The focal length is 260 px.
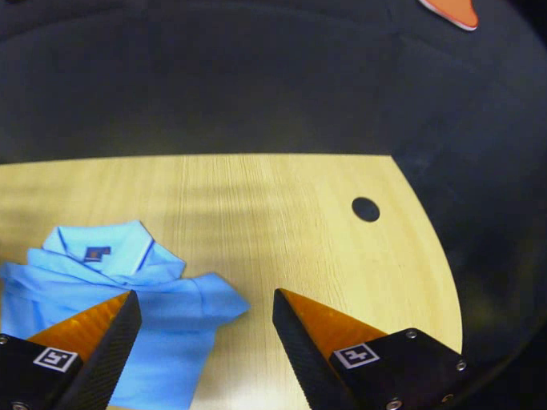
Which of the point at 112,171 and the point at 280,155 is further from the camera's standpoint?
the point at 280,155

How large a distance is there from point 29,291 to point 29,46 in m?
0.387

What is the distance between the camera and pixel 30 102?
0.742 ft

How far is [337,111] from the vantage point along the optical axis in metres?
0.381

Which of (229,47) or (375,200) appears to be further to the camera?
(375,200)

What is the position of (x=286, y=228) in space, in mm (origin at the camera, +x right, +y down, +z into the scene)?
(20, 40, 385)

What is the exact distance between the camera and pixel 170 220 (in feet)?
1.166

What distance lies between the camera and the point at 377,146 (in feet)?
1.634

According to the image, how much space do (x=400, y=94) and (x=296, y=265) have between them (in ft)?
1.115

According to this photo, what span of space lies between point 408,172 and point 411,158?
40 millimetres

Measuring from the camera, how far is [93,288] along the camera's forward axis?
9.42 inches

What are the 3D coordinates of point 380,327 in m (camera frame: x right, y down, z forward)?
(0.163, 0.189, 0.299)

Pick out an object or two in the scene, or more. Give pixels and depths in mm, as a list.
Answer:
- shirt [63, 286]: 227 mm
- table [263, 246]: 357 mm

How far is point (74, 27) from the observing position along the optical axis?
15.6cm

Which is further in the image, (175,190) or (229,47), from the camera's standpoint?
(175,190)

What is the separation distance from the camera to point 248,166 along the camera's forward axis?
466mm

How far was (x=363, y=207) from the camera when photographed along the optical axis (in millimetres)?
443

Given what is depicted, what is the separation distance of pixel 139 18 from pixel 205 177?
0.308m
